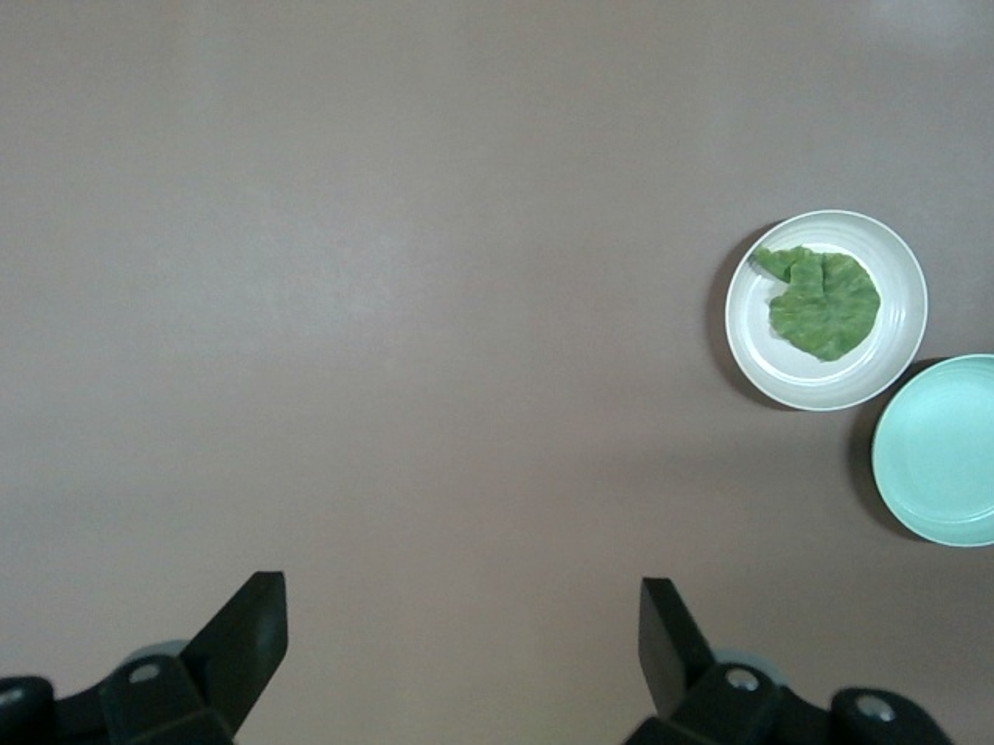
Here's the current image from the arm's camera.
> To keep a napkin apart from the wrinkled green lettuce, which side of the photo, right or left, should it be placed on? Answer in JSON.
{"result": "left"}
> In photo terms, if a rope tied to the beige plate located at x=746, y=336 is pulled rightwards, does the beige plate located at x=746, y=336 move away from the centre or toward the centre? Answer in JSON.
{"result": "away from the centre"}
